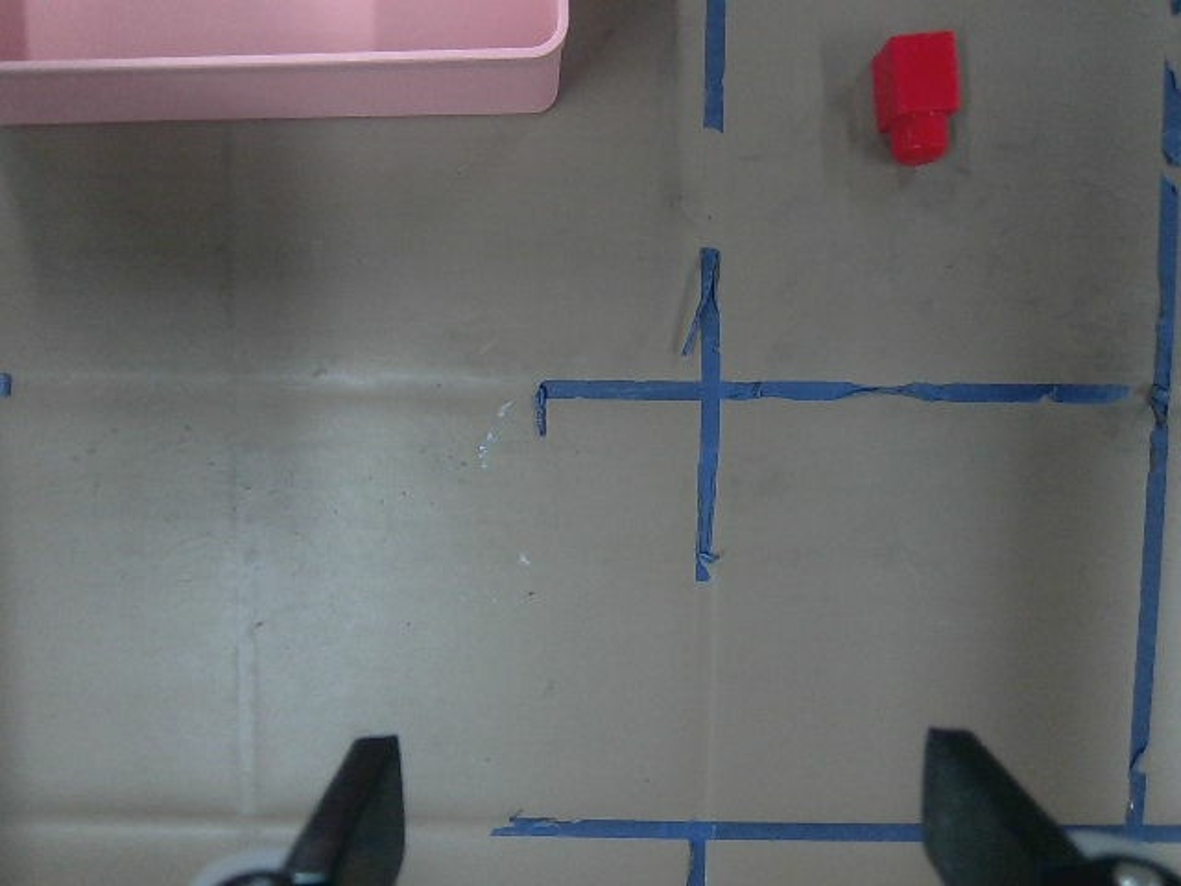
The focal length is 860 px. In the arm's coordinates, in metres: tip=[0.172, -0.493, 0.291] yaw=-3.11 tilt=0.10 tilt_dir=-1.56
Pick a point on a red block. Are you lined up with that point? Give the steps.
Red block: pixel (916, 93)
Going straight down, the gripper lands at: (621, 553)
Offset right in the image ≈ 0.143 m
Offset up in the image ≈ 0.222 m
Image right, in the arm's axes = (cos(yaw), sin(yaw)) = (cos(-3.11), sin(-3.11)) = (-1.000, -0.032)
Image up, in the arm's axes = (-sin(yaw), cos(yaw)) = (0.032, -1.000)
Move = offset right · image right + offset up · image up = 0.143 · (-1.000, -0.032) + 0.222 · (0.032, -1.000) = (-0.136, -0.227) m
New position = tip + move = (0.172, -0.493) + (-0.136, -0.227) = (0.036, -0.720) m
Length of the move = √((-0.136)² + (-0.227)²) = 0.265 m
Lined up (within 0.02 m)? 0.265 ≥ 0.02, so no
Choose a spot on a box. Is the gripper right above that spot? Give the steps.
Box: pixel (277, 85)
Going straight down, the gripper lands at: (621, 553)
Offset right in the image ≈ -0.147 m
Offset up in the image ≈ 0.218 m
Image right, in the arm's axes = (cos(yaw), sin(yaw)) = (cos(-3.11), sin(-3.11)) = (-1.000, -0.032)
Image up, in the arm's axes = (-sin(yaw), cos(yaw)) = (0.032, -1.000)
Move = offset right · image right + offset up · image up = -0.147 · (-1.000, -0.032) + 0.218 · (0.032, -1.000) = (0.154, -0.213) m
New position = tip + move = (0.172, -0.493) + (0.154, -0.213) = (0.326, -0.706) m
Length of the move = √(0.154² + (-0.213)²) = 0.263 m
Lined up (within 0.02 m)? 0.263 ≥ 0.02, so no
